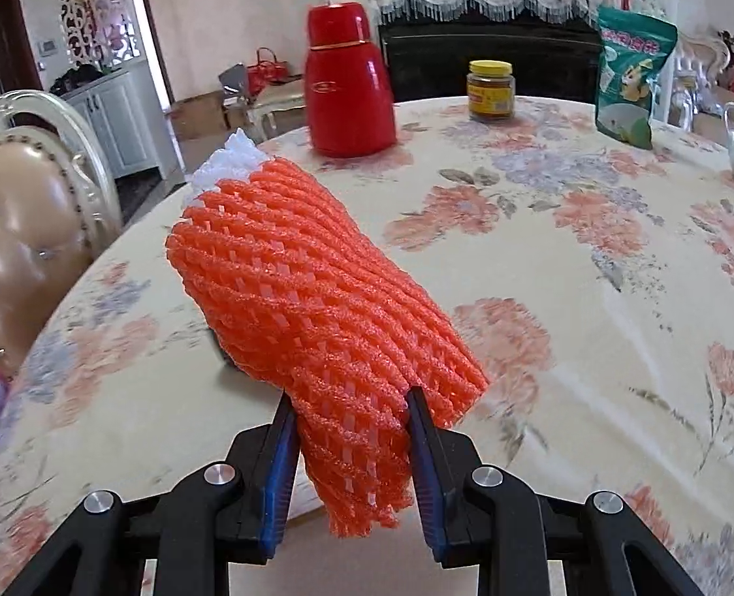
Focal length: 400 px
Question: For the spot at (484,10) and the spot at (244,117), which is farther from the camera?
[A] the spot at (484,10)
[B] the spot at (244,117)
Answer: B

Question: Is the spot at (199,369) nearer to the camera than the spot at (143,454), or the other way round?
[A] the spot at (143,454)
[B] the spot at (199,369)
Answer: A

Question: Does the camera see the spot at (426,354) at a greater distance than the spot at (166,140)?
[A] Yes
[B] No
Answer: B

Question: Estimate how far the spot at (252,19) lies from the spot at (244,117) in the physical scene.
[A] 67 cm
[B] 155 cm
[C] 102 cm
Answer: C

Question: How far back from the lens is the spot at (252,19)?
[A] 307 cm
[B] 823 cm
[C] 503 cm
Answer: A

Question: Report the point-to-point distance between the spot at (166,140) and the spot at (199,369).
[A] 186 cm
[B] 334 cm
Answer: B

